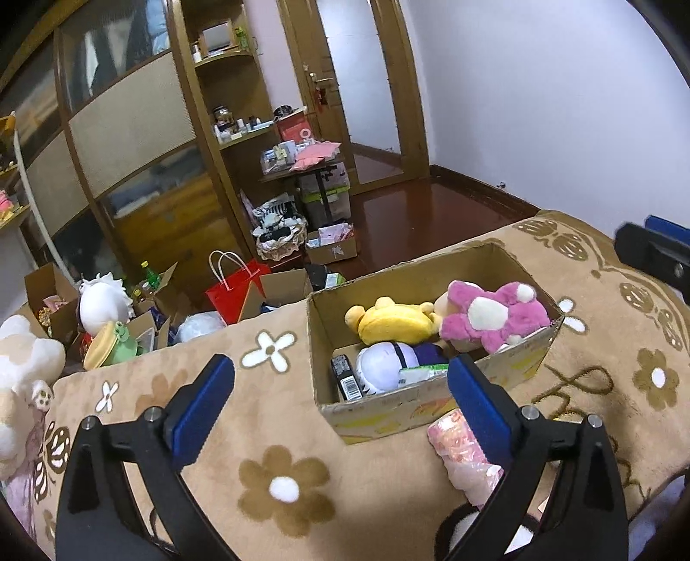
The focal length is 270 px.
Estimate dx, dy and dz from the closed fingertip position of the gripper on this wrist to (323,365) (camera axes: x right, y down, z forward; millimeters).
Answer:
(-18, 49, 127)

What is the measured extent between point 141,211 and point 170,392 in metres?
1.167

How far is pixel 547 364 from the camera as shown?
0.249 metres

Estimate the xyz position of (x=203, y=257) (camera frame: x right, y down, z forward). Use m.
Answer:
(-0.741, -0.132, 1.297)

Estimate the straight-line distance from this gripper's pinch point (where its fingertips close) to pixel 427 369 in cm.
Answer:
13.5

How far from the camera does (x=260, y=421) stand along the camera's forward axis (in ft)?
0.970

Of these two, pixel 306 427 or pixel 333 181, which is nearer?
pixel 306 427

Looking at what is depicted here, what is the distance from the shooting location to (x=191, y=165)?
3.448 feet

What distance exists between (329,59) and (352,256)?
4.610 feet

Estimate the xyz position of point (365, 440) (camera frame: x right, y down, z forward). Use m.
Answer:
(0.026, 0.169, 0.249)

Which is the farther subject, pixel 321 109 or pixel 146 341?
pixel 321 109

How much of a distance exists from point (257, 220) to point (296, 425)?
118.7 cm

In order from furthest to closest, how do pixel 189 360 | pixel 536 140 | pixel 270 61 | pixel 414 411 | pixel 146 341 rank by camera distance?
pixel 270 61
pixel 536 140
pixel 146 341
pixel 189 360
pixel 414 411

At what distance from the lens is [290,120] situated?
1.385m

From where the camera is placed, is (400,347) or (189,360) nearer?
(400,347)

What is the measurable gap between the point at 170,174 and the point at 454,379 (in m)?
1.421

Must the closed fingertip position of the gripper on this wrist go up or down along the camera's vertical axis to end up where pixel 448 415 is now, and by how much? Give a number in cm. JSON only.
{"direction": "down", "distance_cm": 10.2}

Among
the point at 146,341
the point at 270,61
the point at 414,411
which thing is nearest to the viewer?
the point at 414,411

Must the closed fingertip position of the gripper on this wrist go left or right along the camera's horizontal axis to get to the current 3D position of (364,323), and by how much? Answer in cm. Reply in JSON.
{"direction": "right", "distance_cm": 2.6}

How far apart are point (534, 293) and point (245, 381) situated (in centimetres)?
37.7

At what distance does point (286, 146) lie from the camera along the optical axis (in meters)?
1.112

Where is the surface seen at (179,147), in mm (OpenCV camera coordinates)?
(-723, -603, 917)

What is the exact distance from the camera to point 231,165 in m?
1.227

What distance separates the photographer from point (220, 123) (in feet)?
3.422

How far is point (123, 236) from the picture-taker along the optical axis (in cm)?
106.1

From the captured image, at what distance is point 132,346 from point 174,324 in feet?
1.064

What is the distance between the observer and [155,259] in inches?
47.28
